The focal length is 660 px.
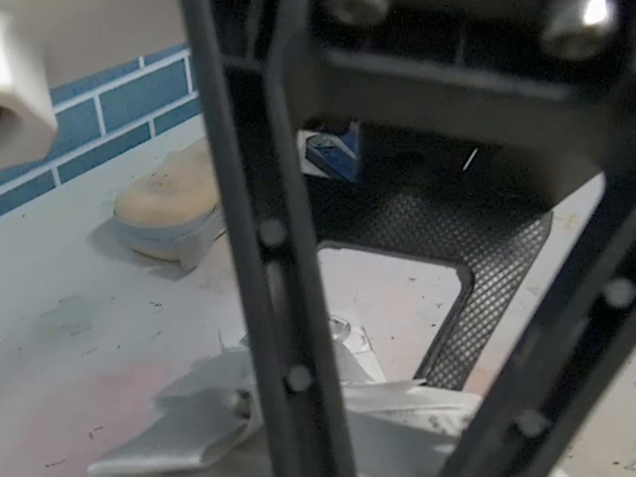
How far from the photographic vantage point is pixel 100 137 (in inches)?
24.83

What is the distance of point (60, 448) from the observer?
0.31 meters

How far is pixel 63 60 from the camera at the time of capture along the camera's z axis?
11.8 centimetres

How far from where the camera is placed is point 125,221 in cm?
44.0

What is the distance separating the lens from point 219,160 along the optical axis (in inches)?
2.68

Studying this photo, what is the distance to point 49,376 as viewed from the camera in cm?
35.6
